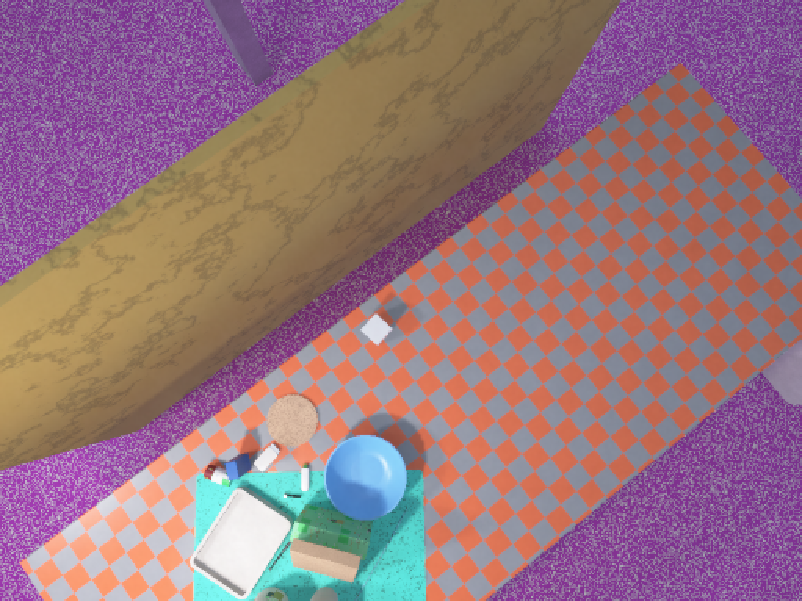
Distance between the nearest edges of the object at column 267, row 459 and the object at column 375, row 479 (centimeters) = 10 centimetres
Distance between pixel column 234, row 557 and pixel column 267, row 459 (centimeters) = 18 centimetres
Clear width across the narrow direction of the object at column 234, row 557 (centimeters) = 11 centimetres
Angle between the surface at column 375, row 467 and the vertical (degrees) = 89 degrees
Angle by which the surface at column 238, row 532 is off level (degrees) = 0 degrees
